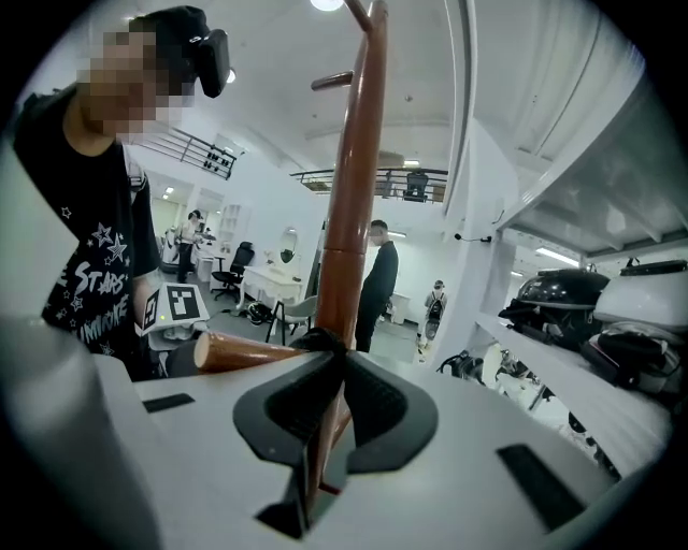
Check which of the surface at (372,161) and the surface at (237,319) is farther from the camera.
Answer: Farther: the surface at (237,319)
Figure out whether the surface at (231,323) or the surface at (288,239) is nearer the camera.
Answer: The nearer one is the surface at (231,323).
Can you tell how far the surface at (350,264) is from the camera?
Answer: Its depth is about 0.1 m.
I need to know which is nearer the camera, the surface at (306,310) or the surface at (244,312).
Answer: The surface at (306,310) is in front.
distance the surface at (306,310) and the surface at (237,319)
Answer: Around 1.4 m.
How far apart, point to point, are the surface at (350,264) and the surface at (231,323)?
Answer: Around 2.8 m.
